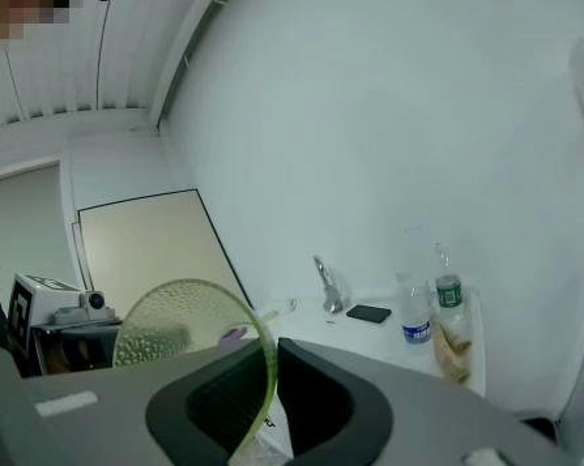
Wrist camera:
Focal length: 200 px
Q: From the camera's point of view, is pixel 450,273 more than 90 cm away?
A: nope
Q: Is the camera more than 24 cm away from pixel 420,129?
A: yep
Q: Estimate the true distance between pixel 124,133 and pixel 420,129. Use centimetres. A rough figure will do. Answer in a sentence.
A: Going straight from pixel 124,133 to pixel 420,129 covers 227 cm.
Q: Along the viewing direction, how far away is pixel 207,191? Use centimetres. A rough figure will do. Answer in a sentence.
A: From the viewpoint of this photo, pixel 207,191 is 139 cm away.
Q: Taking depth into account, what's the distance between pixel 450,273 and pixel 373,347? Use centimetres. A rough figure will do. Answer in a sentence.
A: The direct distance between pixel 450,273 and pixel 373,347 works out to 31 cm.
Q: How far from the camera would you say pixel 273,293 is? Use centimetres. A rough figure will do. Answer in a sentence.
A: Pixel 273,293 lies at roughly 113 cm from the camera.
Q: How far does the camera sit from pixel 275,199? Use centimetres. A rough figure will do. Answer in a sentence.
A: The estimated depth of pixel 275,199 from the camera is 96 cm.
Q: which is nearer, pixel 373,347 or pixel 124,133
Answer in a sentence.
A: For pixel 373,347 versus pixel 124,133, closer to the camera is pixel 373,347.
